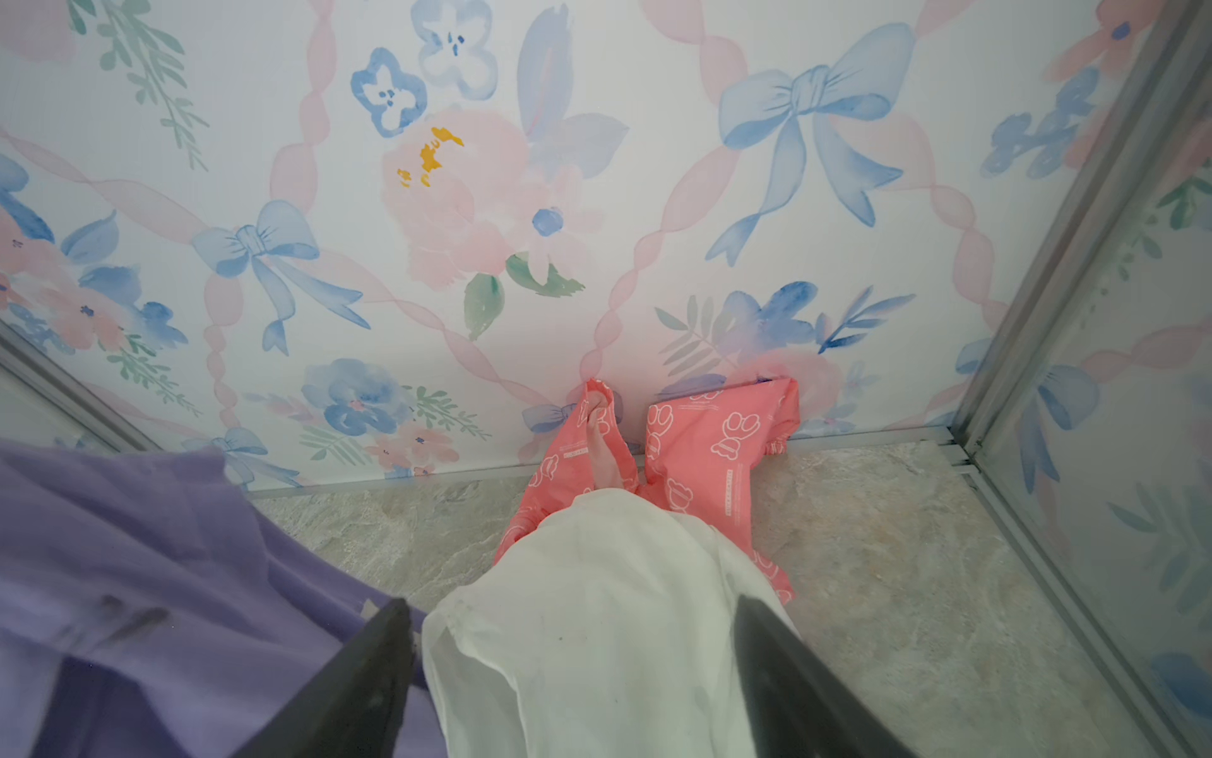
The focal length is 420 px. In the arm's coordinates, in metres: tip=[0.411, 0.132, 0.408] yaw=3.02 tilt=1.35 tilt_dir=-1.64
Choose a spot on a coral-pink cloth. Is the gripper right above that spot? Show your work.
Coral-pink cloth: at (702, 447)
Going straight down, the gripper lands: below the image
Gap right in the image ~ 0.089 m
Gap up in the image ~ 0.280 m
Image right, in the arm's axes = (cos(yaw), sin(yaw)) = (cos(3.02), sin(3.02)) = (-0.993, 0.121)
Image up, in the arm's axes = (-sin(yaw), cos(yaw)) = (-0.121, -0.993)
Move = gap right * image right + gap up * image up = 0.089 * (-0.993, 0.121) + 0.280 * (-0.121, -0.993) = (-0.122, -0.267) m
Goal = tip + move = (0.411, 0.132) + (-0.122, -0.267) = (0.289, -0.135) m
Length of the move = sqrt((-0.122)**2 + (-0.267)**2) = 0.294 m
Lined up (within 0.02 m)? 0.294 >= 0.02, so no
